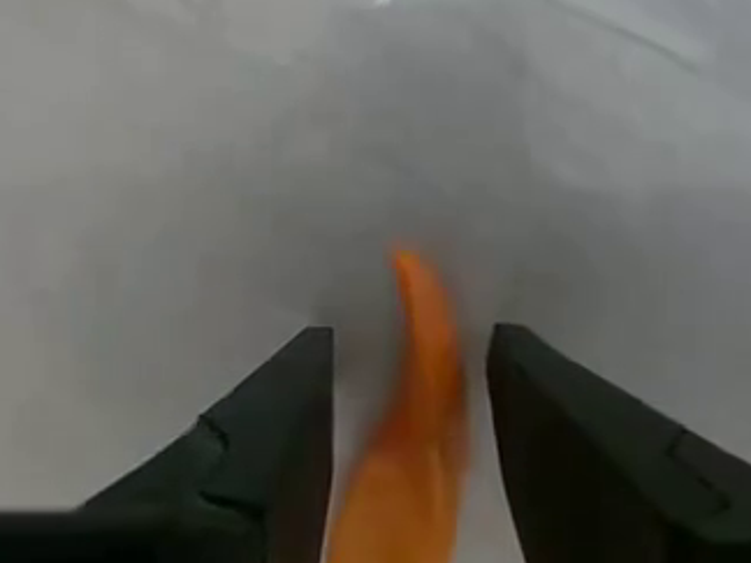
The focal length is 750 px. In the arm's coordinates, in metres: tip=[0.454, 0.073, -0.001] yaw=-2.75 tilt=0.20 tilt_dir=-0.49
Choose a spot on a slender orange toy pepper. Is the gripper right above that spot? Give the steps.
Slender orange toy pepper: pixel (395, 534)
Spot straight below the gripper: (424, 355)
Offset right in the picture ≈ -0.003 m
Offset up in the picture ≈ -0.026 m
Picture right, in the arm's axes = (cos(yaw), sin(yaw)) = (cos(-2.75), sin(-2.75)) = (-0.924, -0.382)
Picture up, in the arm's axes = (-sin(yaw), cos(yaw)) = (0.382, -0.924)
Move = offset right * picture right + offset up * picture up = -0.003 * (-0.924, -0.382) + (-0.026) * (0.382, -0.924) = (-0.007, 0.025) m
Target = tip + move = (0.454, 0.073) + (-0.007, 0.025) = (0.447, 0.098) m
Distance to move = sqrt((-0.007)^2 + 0.025^2) = 0.026 m
Lined up (within 0.02 m)? 0.026 >= 0.02, so no
